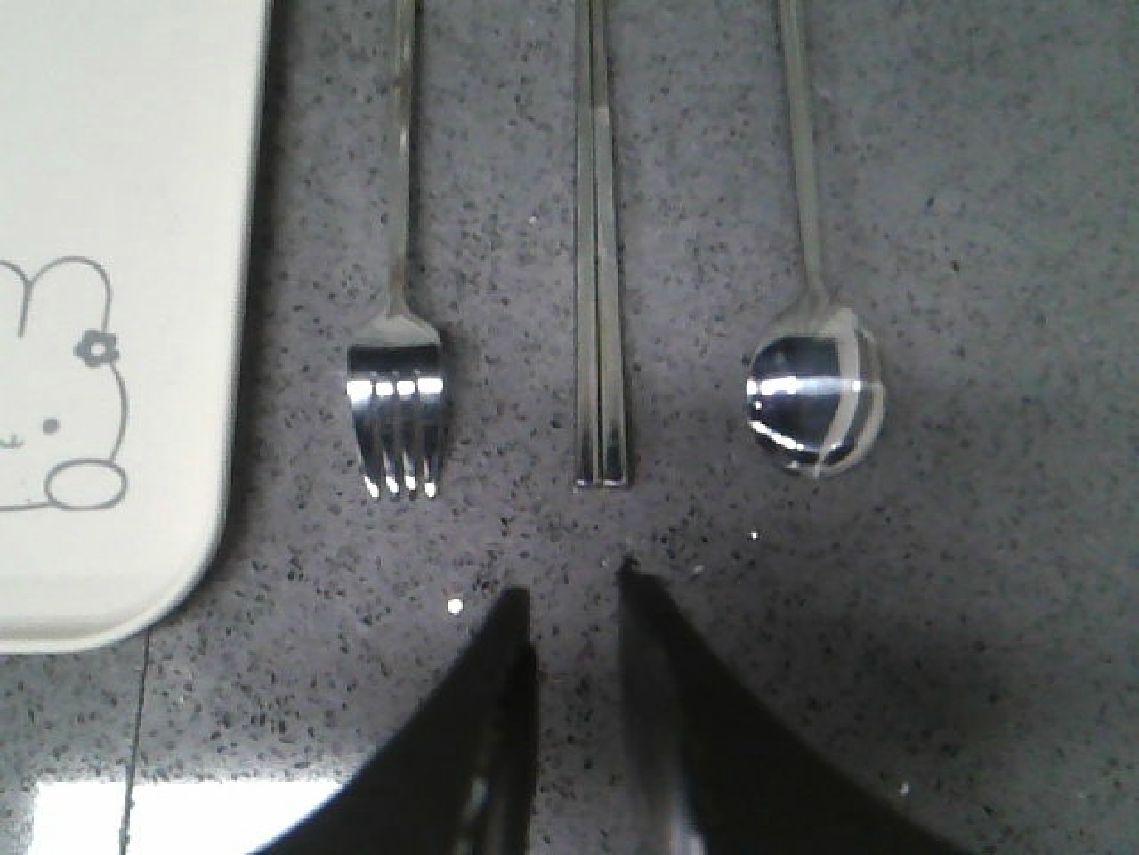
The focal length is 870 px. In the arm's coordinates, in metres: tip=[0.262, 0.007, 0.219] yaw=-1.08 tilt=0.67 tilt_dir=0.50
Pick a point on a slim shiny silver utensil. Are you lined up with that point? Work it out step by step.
Slim shiny silver utensil: pixel (602, 423)
Going straight down, the gripper lands at: (588, 667)
Error right in the picture: about 0.005 m
Error up in the picture: about 0.063 m
Picture right, in the arm's axes = (cos(yaw), sin(yaw)) = (cos(-1.08), sin(-1.08)) = (0.471, -0.882)
Picture up, in the arm's axes = (-sin(yaw), cos(yaw)) = (0.882, 0.471)
Move = error right * picture right + error up * picture up = 0.005 * (0.471, -0.882) + 0.063 * (0.882, 0.471) = (0.058, 0.025) m
Target = tip + move = (0.262, 0.007) + (0.058, 0.025) = (0.320, 0.032) m
Length of the move = sqrt(0.058^2 + 0.025^2) = 0.063 m
Lined up (within 0.02 m)? 0.063 >= 0.02, so no
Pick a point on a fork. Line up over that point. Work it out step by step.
Fork: pixel (397, 351)
Going straight down, the gripper lands at: (588, 667)
Error right in the picture: about -0.048 m
Error up in the picture: about 0.078 m
Picture right, in the arm's axes = (cos(yaw), sin(yaw)) = (cos(-1.08), sin(-1.08)) = (0.471, -0.882)
Picture up, in the arm's axes = (-sin(yaw), cos(yaw)) = (0.882, 0.471)
Move = error right * picture right + error up * picture up = -0.048 * (0.471, -0.882) + 0.078 * (0.882, 0.471) = (0.046, 0.079) m
Target = tip + move = (0.262, 0.007) + (0.046, 0.079) = (0.308, 0.086) m
Length of the move = sqrt(0.046^2 + 0.079^2) = 0.091 m
Lined up already (within 0.02 m)? 0.091 >= 0.02, so no
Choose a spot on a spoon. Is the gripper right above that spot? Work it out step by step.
Spoon: pixel (815, 392)
Going straight down, the gripper lands at: (588, 667)
Error right in the picture: about 0.062 m
Error up in the picture: about 0.069 m
Picture right, in the arm's axes = (cos(yaw), sin(yaw)) = (cos(-1.08), sin(-1.08)) = (0.471, -0.882)
Picture up, in the arm's axes = (-sin(yaw), cos(yaw)) = (0.882, 0.471)
Move = error right * picture right + error up * picture up = 0.062 * (0.471, -0.882) + 0.069 * (0.882, 0.471) = (0.090, -0.022) m
Target = tip + move = (0.262, 0.007) + (0.090, -0.022) = (0.352, -0.015) m
Length of the move = sqrt(0.090^2 + (-0.022)^2) = 0.093 m
Lined up (within 0.02 m)? 0.093 >= 0.02, so no
